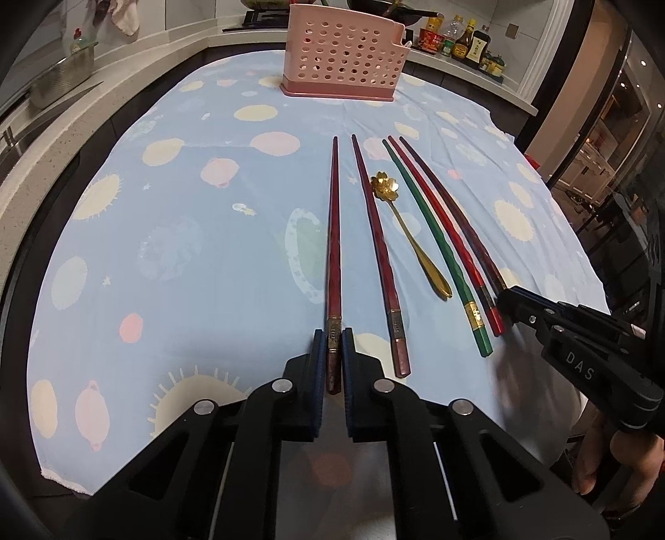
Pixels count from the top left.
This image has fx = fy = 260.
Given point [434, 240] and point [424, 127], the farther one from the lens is point [424, 127].
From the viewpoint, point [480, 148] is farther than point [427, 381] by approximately 19.2 cm.
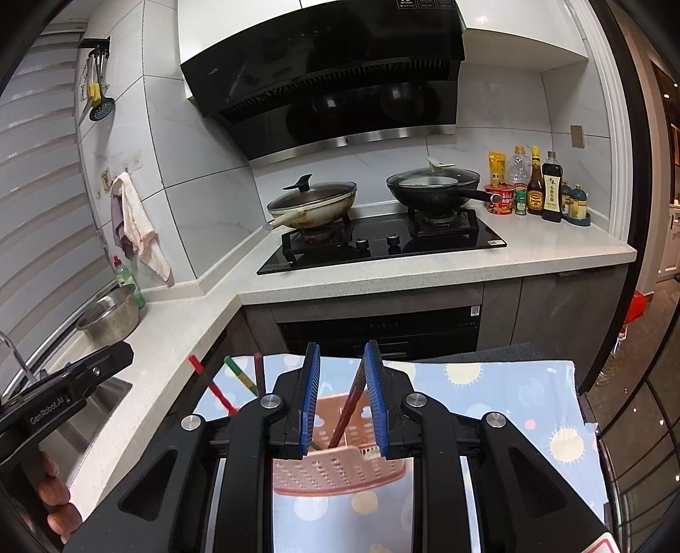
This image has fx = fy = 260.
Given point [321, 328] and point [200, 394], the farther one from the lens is point [321, 328].
